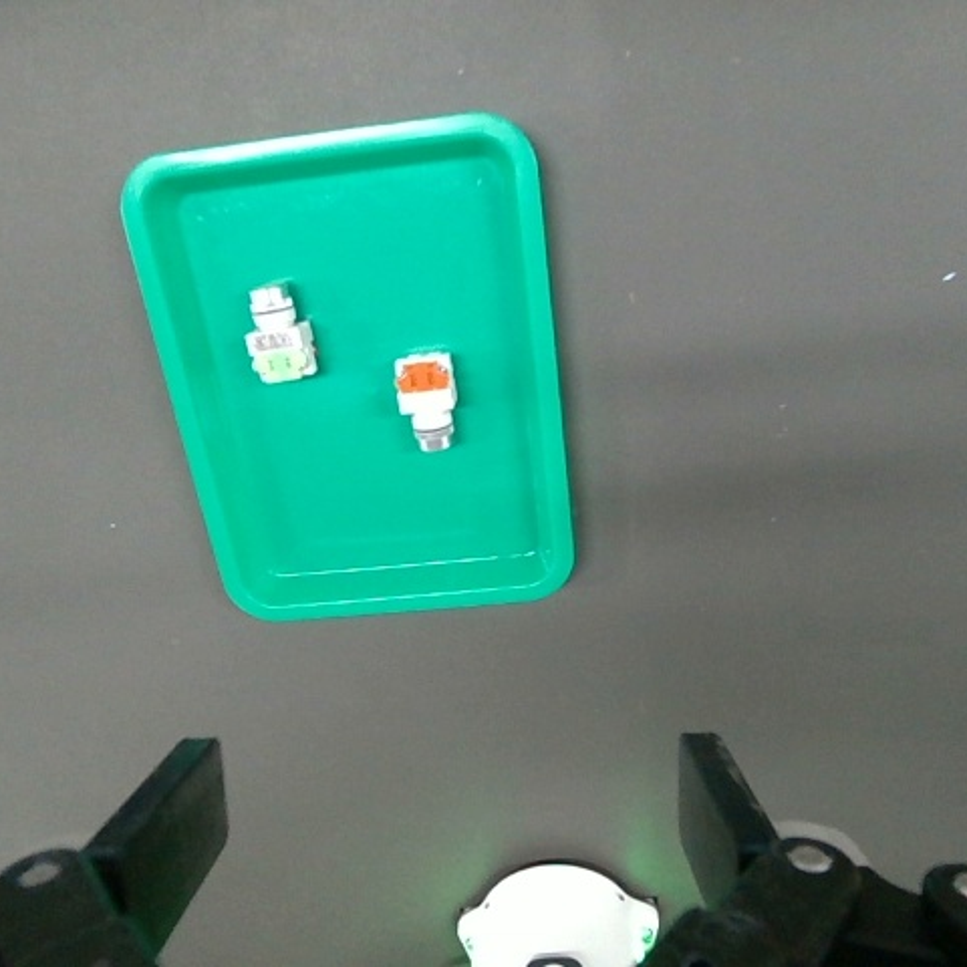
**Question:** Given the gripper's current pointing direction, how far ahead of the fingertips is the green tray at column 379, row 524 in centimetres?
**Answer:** 43.3

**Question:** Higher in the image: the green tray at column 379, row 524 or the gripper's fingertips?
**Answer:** the green tray at column 379, row 524

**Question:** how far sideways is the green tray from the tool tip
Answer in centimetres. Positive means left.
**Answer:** +8.5

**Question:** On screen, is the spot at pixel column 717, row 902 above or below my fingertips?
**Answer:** below

